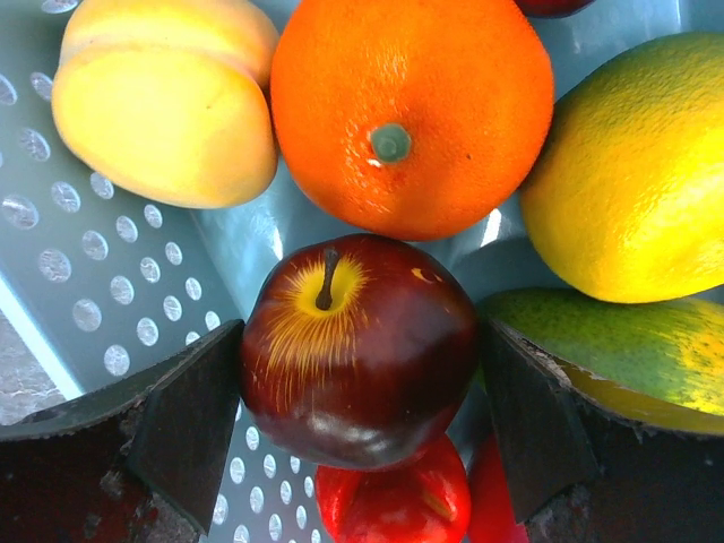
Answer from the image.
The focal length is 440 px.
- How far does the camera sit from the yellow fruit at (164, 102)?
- Roughly 10.4 cm.
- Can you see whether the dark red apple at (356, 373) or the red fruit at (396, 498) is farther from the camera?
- The red fruit.
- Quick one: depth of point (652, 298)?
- It's roughly 12.6 cm from the lens.
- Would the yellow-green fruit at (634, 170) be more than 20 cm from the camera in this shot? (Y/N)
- N
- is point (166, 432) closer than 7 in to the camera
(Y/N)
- Y
